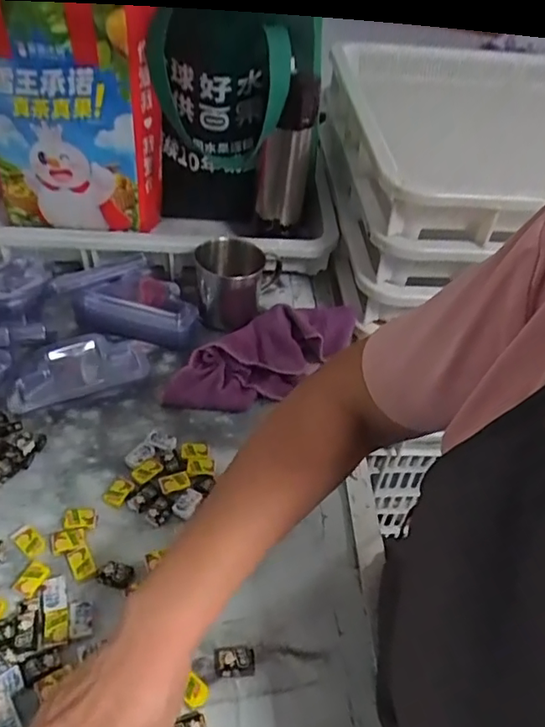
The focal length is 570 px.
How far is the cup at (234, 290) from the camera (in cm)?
68.2
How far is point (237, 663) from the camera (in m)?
0.411
